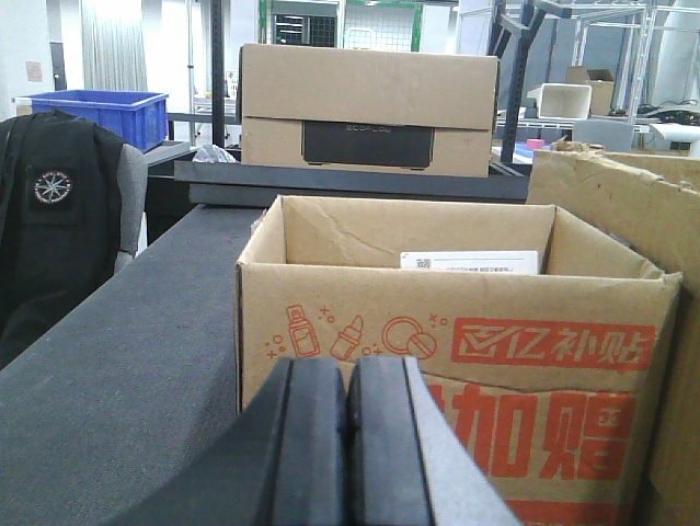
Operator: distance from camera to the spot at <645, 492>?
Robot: 10.8 inches
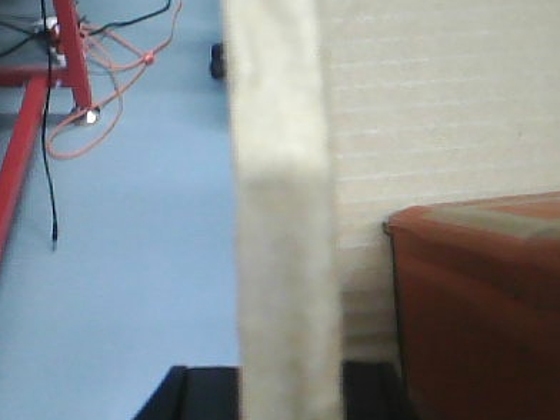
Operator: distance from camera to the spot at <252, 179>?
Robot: 2.8 inches
